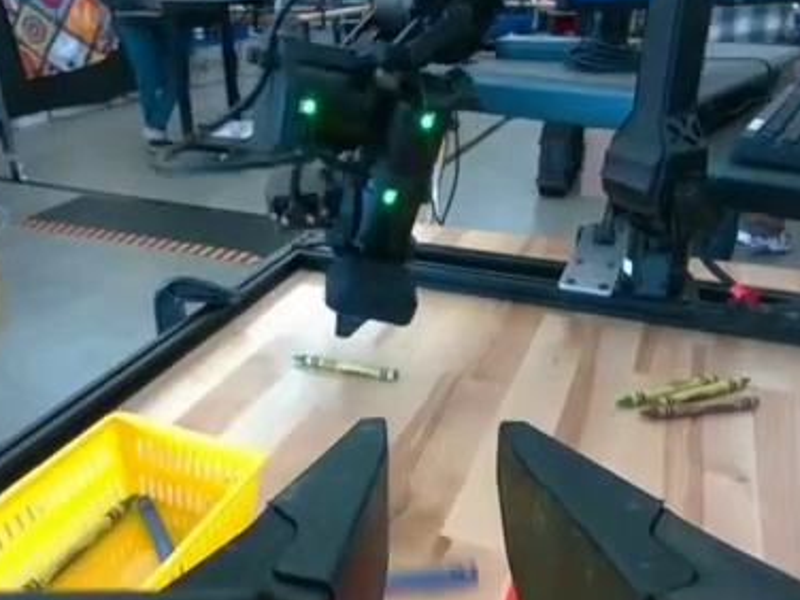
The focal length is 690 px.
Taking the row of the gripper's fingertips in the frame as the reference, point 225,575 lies below it.
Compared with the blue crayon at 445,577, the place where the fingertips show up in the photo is higher.
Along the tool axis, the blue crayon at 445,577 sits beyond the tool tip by 209 mm.
